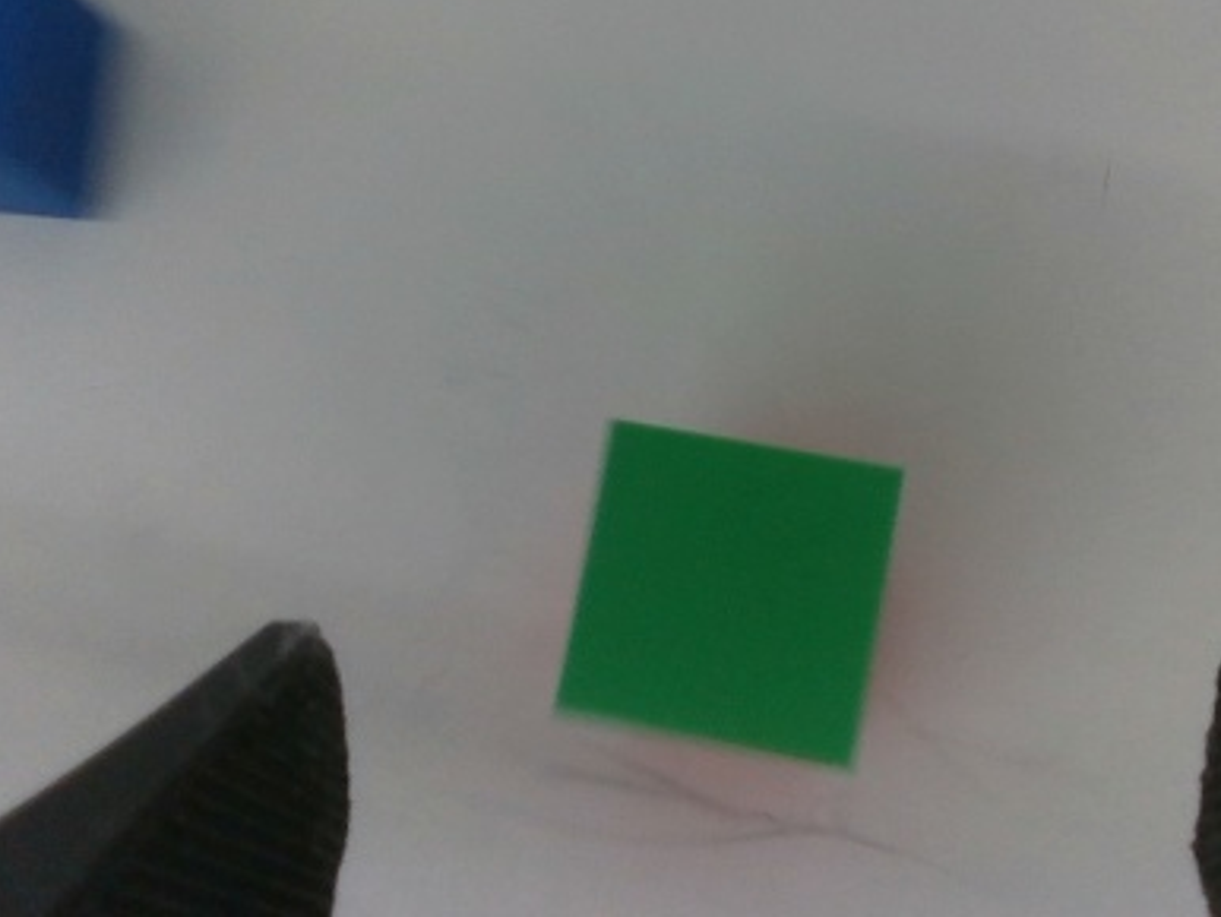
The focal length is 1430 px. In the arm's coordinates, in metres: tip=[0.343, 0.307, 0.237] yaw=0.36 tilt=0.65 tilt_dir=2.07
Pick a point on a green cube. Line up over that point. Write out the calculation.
Green cube: pixel (729, 592)
Spot straight below the gripper: (813, 749)
Gap right in the picture ≈ -0.013 m
Gap up in the picture ≈ 0.025 m
Picture right, in the arm's axes = (cos(yaw), sin(yaw)) = (cos(0.36), sin(0.36)) = (0.936, 0.352)
Picture up, in the arm's axes = (-sin(yaw), cos(yaw)) = (-0.352, 0.936)
Move = gap right × picture right + gap up × picture up = -0.013 × (0.936, 0.352) + 0.025 × (-0.352, 0.936) = (-0.021, 0.019) m
New position = tip + move = (0.343, 0.307) + (-0.021, 0.019) = (0.322, 0.326) m
Distance to move = √((-0.021)² + 0.019²) = 0.028 m
Lined up to begin with (within 0.02 m)? 0.028 ≥ 0.02, so no
